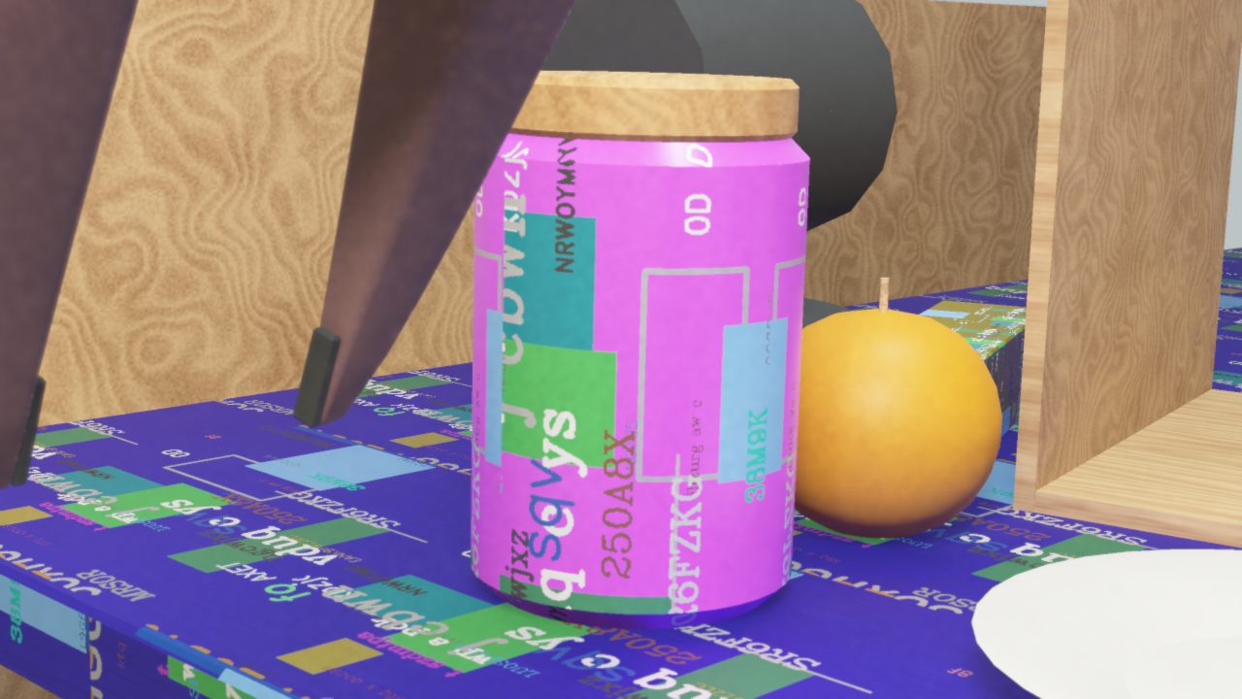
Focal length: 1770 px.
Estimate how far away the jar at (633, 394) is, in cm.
43.6
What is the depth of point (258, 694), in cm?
39.9
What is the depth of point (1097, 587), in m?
0.446
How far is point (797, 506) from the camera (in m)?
0.525
